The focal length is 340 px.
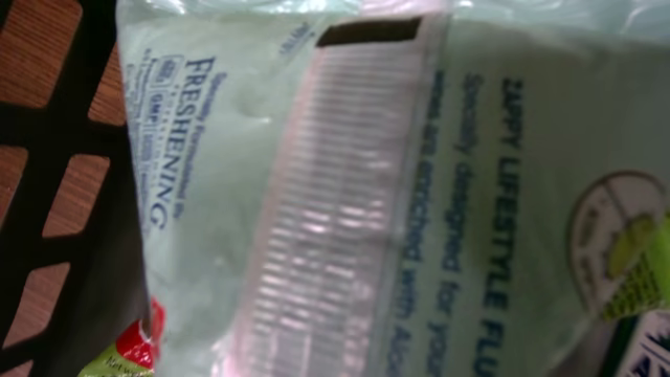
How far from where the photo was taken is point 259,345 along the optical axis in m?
0.056

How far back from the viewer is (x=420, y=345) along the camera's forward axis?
0.052 meters

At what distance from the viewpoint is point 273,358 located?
55 mm

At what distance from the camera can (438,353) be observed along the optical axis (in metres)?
0.051

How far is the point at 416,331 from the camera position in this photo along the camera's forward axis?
0.171 ft

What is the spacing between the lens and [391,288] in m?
0.054

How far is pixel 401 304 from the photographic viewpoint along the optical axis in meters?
0.053
